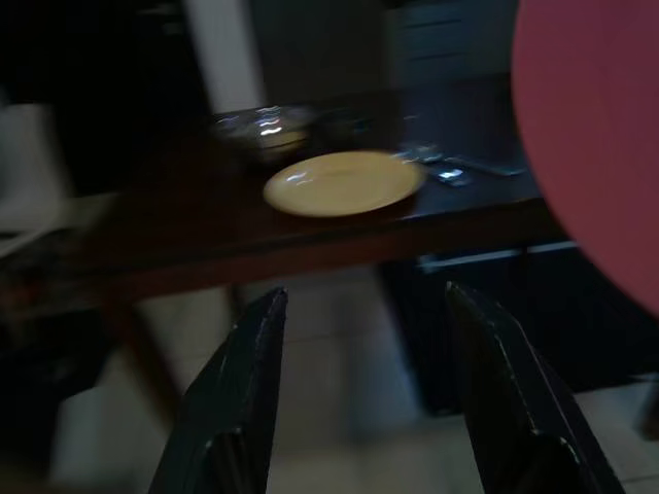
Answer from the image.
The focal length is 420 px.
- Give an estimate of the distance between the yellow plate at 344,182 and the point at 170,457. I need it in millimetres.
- approximately 539 mm
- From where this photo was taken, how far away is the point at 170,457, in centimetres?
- approximately 6.3 cm
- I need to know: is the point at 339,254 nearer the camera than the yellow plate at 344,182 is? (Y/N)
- Y
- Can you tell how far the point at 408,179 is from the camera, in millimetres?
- approximately 560 mm
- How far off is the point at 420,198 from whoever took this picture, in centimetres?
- approximately 52.7 cm
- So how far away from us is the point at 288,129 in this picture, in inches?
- approximately 26.0 in
